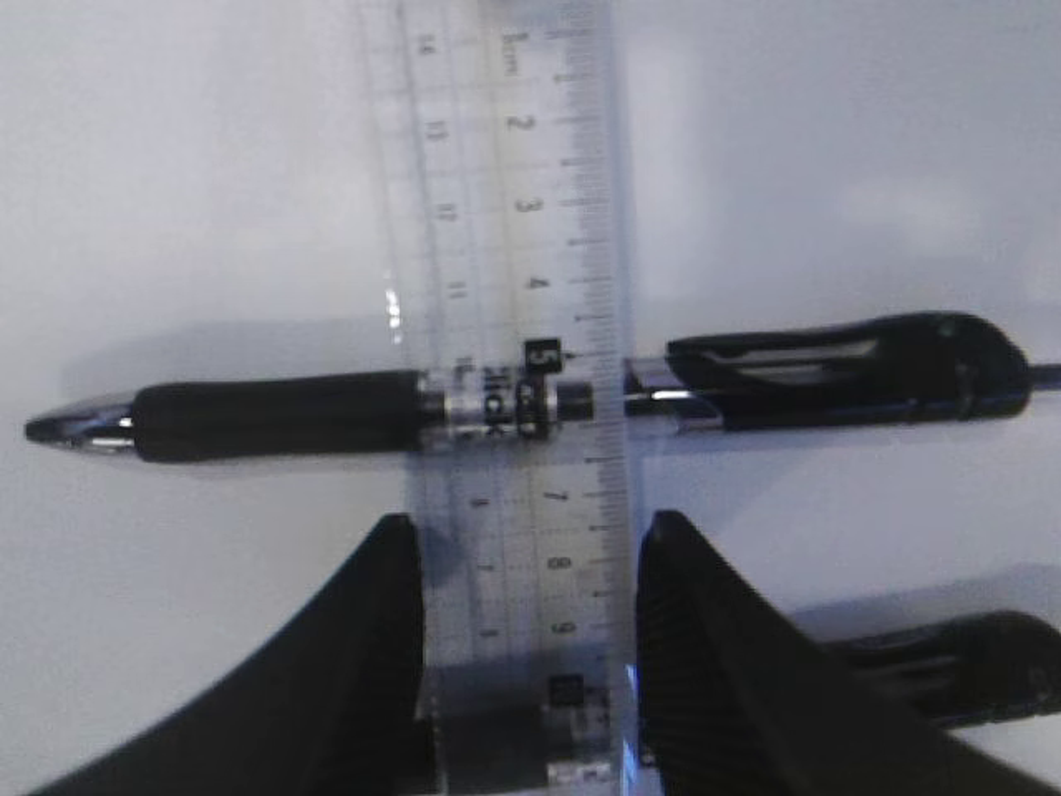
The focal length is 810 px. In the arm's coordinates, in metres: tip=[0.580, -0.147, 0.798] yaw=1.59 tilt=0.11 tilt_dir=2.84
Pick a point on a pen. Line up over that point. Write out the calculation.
Pen: at (919, 365)
Where the gripper would land: (525, 536)
Gap right in the picture ≈ 0.055 m
Gap up in the picture ≈ 0.027 m
Picture right, in the arm's axes = (cos(yaw), sin(yaw)) = (cos(1.59), sin(1.59)) = (-0.019, 1.000)
Picture up, in the arm's axes = (-sin(yaw), cos(yaw)) = (-1.000, -0.019)
Move = gap right × picture right + gap up × picture up = 0.055 × (-0.019, 1.000) + 0.027 × (-1.000, -0.019) = (-0.028, 0.054) m
Goal = tip + move = (0.580, -0.147) + (-0.028, 0.054) = (0.552, -0.093) m
Distance to move = √((-0.028)² + 0.054²) = 0.061 m
Lined up to begin with (within 0.02 m)? 0.061 ≥ 0.02, so no
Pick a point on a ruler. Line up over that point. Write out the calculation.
Ruler: at (491, 90)
Where the gripper would land: (525, 536)
Gap right in the picture ≈ -0.005 m
Gap up in the picture ≈ 0.063 m
Picture right, in the arm's axes = (cos(yaw), sin(yaw)) = (cos(1.59), sin(1.59)) = (-0.019, 1.000)
Picture up, in the arm's axes = (-sin(yaw), cos(yaw)) = (-1.000, -0.019)
Move = gap right × picture right + gap up × picture up = -0.005 × (-0.019, 1.000) + 0.063 × (-1.000, -0.019) = (-0.063, -0.006) m
Goal = tip + move = (0.580, -0.147) + (-0.063, -0.006) = (0.517, -0.153) m
Distance to move = √((-0.063)² + (-0.006)²) = 0.063 m
Lined up to begin with (within 0.02 m)? 0.063 ≥ 0.02, so no
